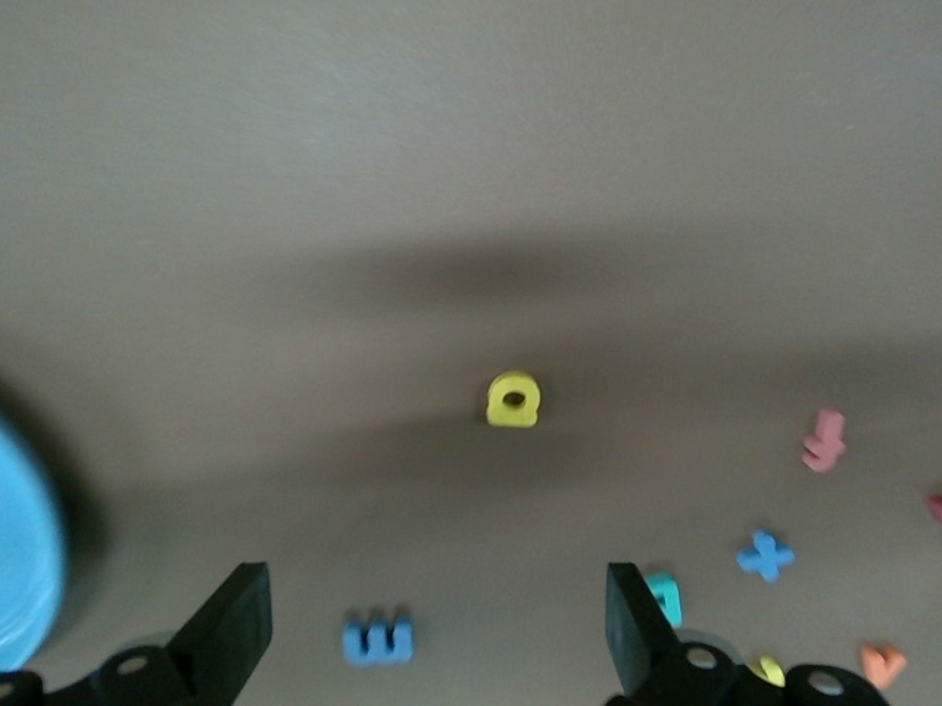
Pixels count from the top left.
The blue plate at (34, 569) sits 22.8 centimetres from the gripper's fingertips.
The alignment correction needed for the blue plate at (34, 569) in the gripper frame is 19.9 centimetres to the left and 4.7 centimetres down.
